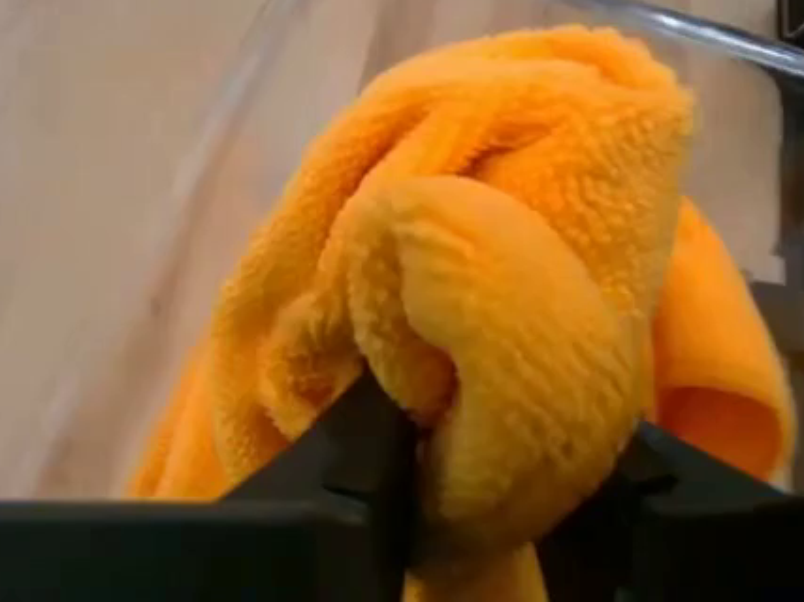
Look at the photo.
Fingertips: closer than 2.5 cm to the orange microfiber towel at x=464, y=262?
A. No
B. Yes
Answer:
A. No
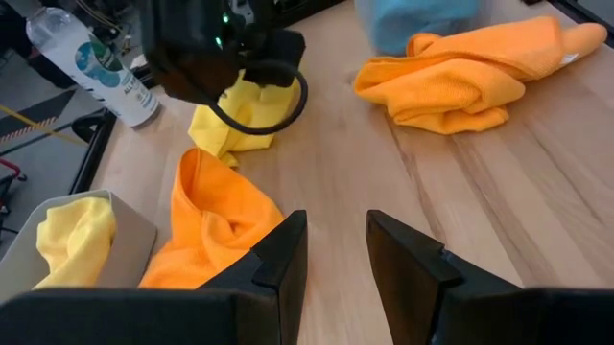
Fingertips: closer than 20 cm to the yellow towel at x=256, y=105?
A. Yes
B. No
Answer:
B. No
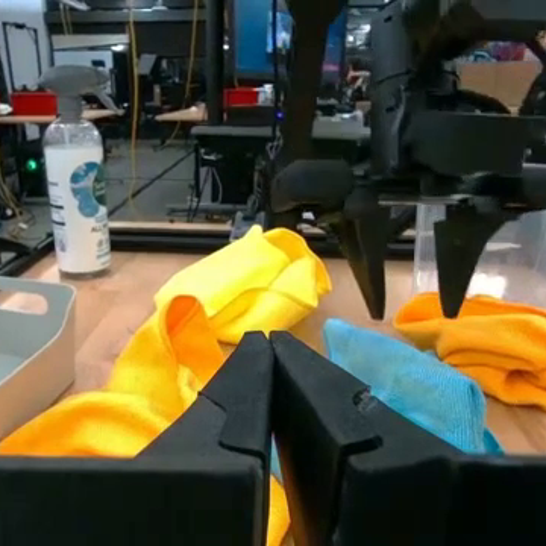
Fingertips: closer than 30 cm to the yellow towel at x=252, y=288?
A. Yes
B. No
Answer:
B. No
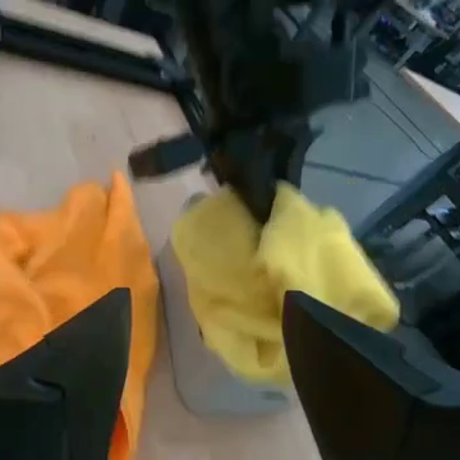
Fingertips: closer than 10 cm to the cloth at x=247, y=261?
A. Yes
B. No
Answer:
B. No
